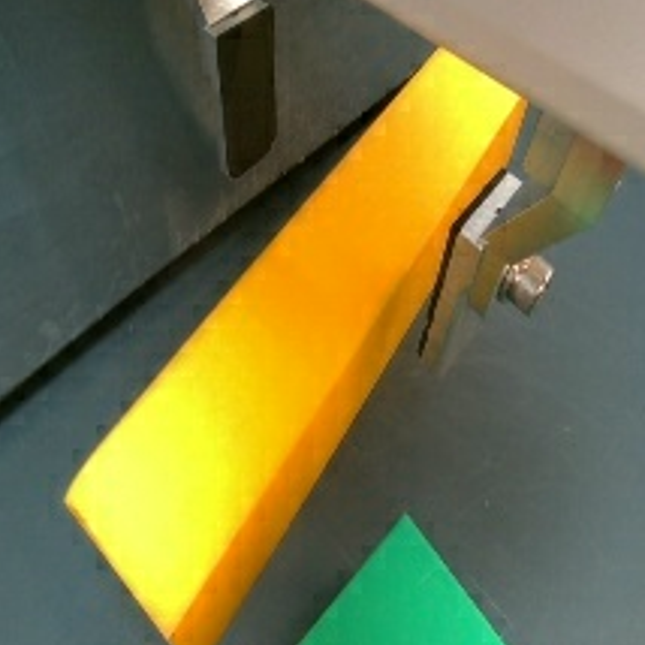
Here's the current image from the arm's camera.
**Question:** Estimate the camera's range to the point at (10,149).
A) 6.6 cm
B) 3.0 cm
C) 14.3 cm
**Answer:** C)

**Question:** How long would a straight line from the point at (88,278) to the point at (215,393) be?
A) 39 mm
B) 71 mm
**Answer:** B)

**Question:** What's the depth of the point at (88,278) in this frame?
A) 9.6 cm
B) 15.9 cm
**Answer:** B)

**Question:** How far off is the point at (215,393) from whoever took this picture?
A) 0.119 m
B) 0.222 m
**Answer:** A)

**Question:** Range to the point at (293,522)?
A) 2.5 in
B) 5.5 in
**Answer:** B)

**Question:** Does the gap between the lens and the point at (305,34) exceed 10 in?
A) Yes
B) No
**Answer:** B)

